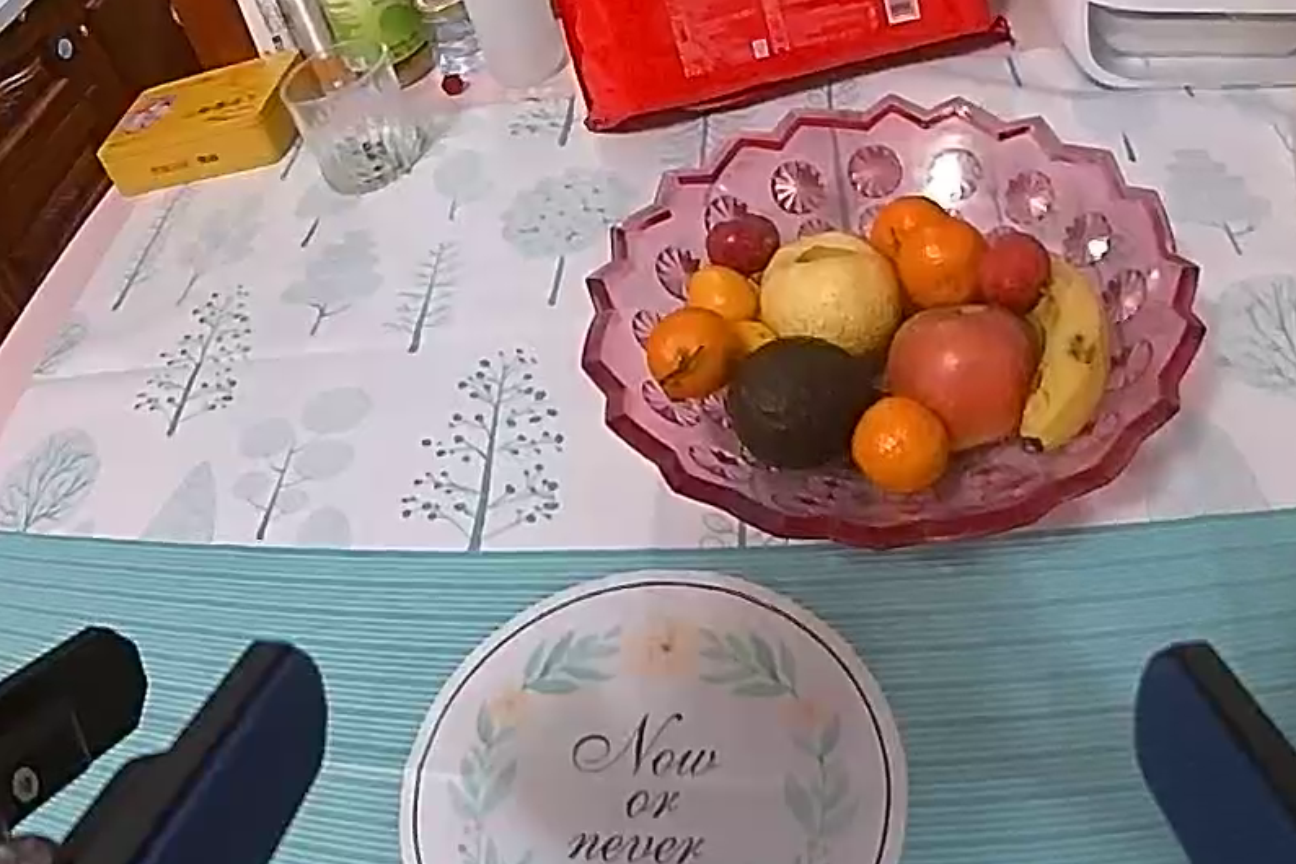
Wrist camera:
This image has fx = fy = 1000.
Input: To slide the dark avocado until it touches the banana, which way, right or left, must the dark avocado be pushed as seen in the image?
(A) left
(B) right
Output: B
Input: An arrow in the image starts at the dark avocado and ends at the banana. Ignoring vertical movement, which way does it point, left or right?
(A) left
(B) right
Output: B
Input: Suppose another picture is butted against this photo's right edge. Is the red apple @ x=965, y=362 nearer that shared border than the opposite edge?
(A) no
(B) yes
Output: B
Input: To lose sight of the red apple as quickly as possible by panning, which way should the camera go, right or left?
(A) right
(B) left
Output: B
